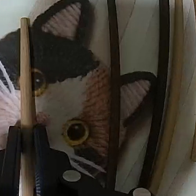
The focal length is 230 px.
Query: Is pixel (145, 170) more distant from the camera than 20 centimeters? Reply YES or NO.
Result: NO
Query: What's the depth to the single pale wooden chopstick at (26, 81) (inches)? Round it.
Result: 5 inches
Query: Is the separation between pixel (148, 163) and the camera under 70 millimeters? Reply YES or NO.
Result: NO
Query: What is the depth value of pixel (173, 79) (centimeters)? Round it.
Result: 15 centimeters
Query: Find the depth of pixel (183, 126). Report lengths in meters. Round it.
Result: 0.15 meters
